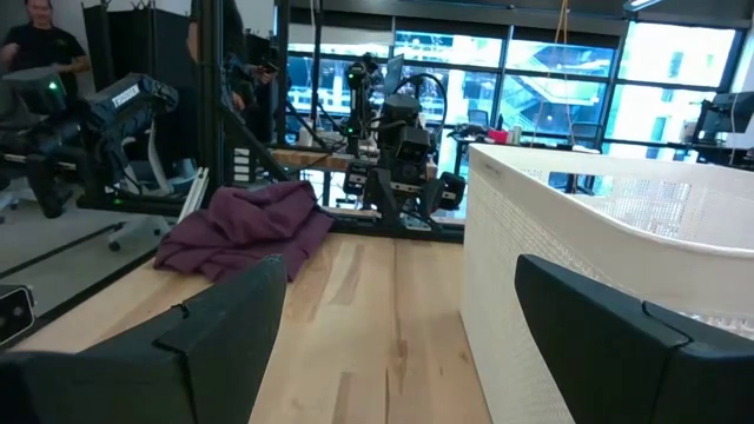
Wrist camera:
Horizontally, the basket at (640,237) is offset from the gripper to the right.
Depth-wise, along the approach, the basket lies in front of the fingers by 0.03 m.
